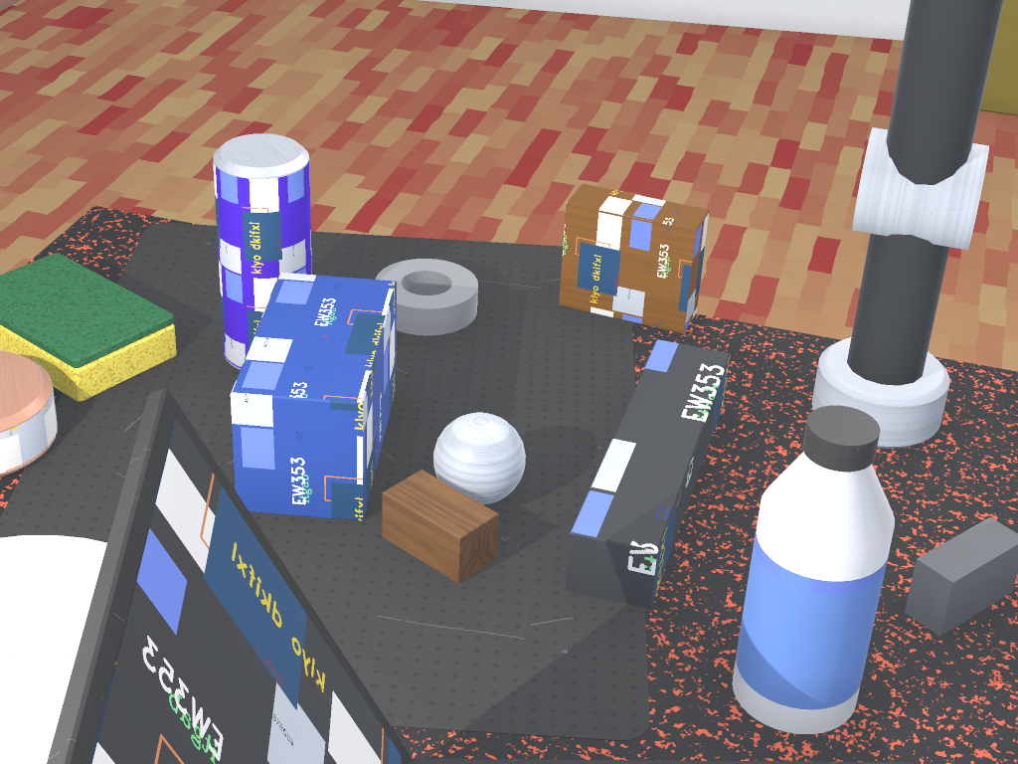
Teleop here, how wide is the ball located at (480, 457) so I can set the jaws? (in millimetres)
Answer:
It measures about 47 mm.
Teleop here, how wide is the bottle located at (815, 579) so I can set the jaws? (in millimetres)
Answer:
It measures about 55 mm.
Teleop here, how wide is the box located at (632, 258) so I can set the jaws? (in millimetres)
Answer:
It measures about 87 mm.
Checking: how far is the bottle located at (815, 579) from my camera right now? (in millimetres)
Answer:
The camera is 686 mm from the bottle located at (815, 579).
Based on this photo, what's the distance between the bottle located at (815, 579) and the ball located at (480, 457)? (in millimetres)
Answer:
Estimated: 211 mm.
